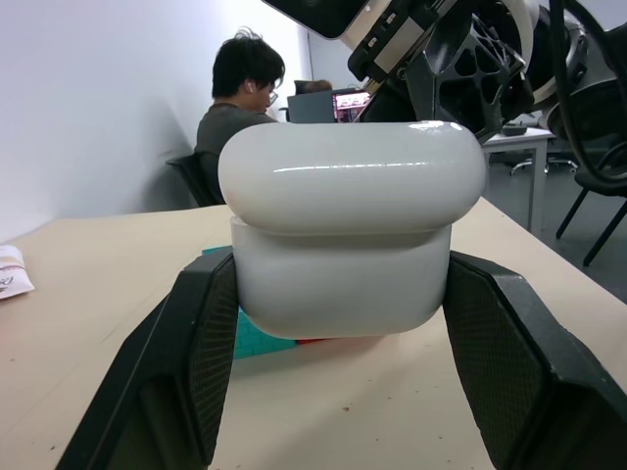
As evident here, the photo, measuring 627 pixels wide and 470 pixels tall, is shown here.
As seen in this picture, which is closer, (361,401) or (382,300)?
(382,300)

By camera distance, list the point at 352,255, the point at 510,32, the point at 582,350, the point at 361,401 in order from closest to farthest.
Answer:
the point at 582,350 → the point at 352,255 → the point at 510,32 → the point at 361,401

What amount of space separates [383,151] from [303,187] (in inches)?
0.72

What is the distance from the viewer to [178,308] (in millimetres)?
69

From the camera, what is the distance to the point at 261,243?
8.4cm

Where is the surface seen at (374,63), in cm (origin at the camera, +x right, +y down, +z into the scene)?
(2.5, -6.8, 15.1)

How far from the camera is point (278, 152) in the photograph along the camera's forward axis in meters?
0.077

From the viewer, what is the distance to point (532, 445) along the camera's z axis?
63 millimetres

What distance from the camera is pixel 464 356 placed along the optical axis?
3.30 inches

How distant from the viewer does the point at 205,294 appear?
7.2 cm

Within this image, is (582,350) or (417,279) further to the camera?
(417,279)

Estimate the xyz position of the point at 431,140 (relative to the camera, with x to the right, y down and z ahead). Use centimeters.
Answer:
(2.5, -2.0, 8.0)

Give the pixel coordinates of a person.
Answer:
(237, 112)

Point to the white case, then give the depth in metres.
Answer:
(343, 255), 0.084 metres

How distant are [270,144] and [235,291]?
0.035 m

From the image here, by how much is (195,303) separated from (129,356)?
0.014 m

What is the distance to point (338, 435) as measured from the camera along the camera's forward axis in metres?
0.227

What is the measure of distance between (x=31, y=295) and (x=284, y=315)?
1.744ft

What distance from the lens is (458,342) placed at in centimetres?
8.8
